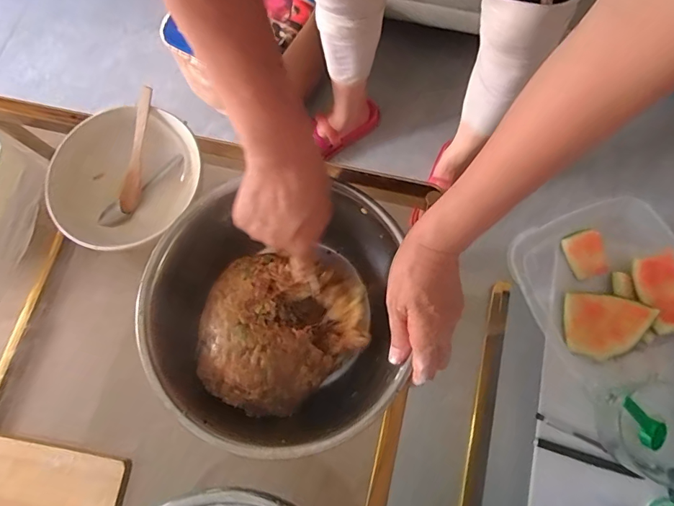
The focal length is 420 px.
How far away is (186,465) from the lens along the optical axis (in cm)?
87.0

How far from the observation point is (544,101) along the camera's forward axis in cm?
27.9

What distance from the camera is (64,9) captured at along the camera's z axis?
4.084 feet

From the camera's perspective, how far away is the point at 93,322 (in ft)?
3.271

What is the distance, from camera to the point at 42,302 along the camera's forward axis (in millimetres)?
945

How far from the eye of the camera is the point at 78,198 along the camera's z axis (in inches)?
20.88

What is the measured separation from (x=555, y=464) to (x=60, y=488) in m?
0.565

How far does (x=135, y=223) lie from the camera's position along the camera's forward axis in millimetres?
547

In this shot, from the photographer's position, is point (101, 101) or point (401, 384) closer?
point (401, 384)

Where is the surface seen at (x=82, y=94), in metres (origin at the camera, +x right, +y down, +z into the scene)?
(-0.698, -0.433, 1.144)

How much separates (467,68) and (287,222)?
0.836m

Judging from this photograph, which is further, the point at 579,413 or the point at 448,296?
the point at 579,413

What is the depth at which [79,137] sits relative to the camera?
0.518m

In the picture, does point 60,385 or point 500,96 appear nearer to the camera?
point 500,96

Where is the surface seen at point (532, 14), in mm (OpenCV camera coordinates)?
(245, -298, 523)

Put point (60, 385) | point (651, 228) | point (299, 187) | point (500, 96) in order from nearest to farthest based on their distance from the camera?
1. point (299, 187)
2. point (651, 228)
3. point (500, 96)
4. point (60, 385)

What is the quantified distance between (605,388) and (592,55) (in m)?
0.426

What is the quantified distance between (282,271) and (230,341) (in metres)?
0.093

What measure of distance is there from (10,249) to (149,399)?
61.2 cm

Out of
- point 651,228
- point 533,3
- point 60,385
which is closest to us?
point 533,3

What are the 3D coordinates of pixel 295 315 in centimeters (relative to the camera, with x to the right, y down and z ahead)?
(-4.6, 6.9, 46.5)

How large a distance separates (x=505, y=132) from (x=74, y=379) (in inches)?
40.56

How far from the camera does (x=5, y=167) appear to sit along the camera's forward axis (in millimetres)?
508
